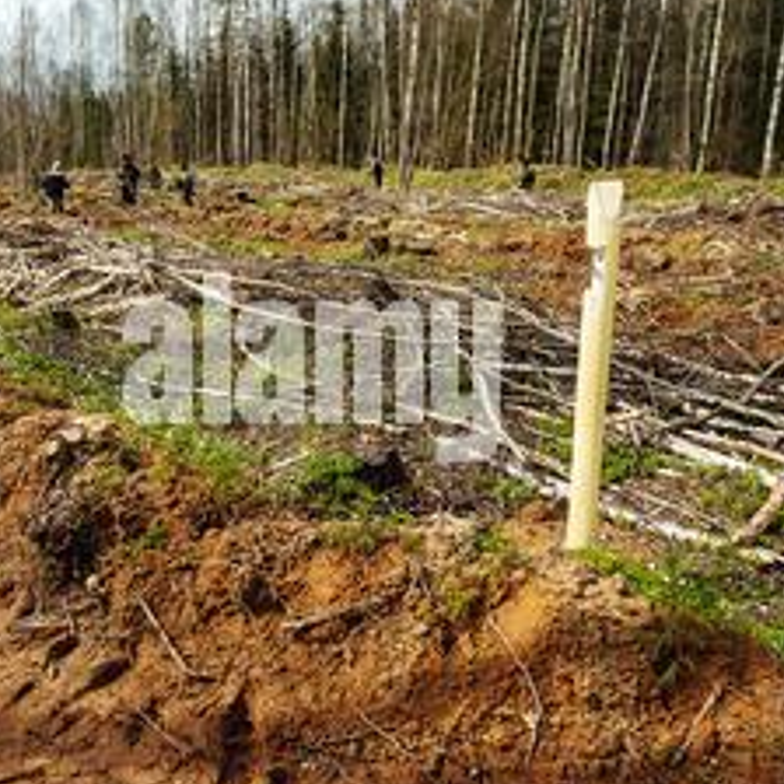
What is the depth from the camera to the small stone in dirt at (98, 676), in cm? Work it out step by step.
Opposite edges: (73, 694), (131, 661)
Physical size parallel to the image plane: about 36.0 cm
Size in the image = sqrt((131 - 73)^2 + (694 - 661)^2) = 67 px
Focal length: about 770 px
Distance = focal length * physical size / size in the image = 770 * 36.0 / 67 = 413.7 cm
